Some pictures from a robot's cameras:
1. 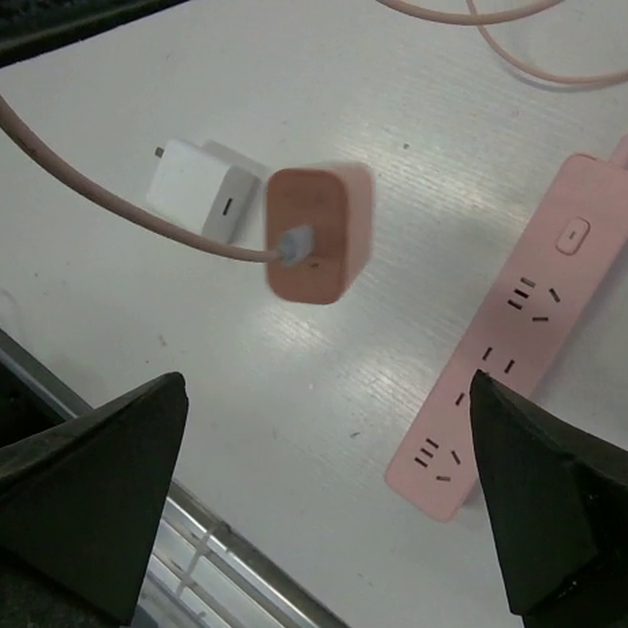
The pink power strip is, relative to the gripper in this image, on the right.
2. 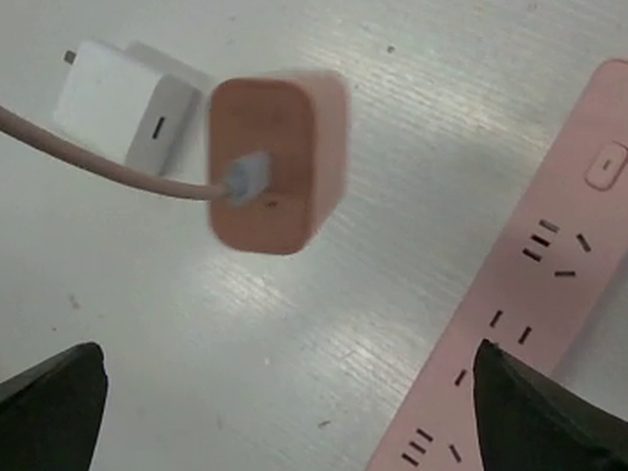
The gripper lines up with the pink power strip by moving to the right.
